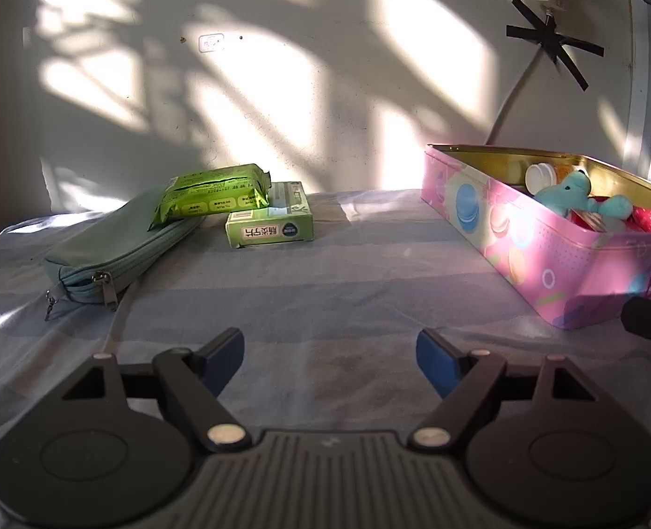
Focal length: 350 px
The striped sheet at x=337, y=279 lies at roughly 267 millimeters from the camera.
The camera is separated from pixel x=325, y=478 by 51 millimeters.
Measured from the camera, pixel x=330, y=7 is 357 millimeters away.
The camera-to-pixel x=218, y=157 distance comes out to 446 millimeters.
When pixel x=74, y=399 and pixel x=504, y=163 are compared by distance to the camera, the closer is pixel x=74, y=399.
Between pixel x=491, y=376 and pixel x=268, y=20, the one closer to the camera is pixel x=491, y=376.
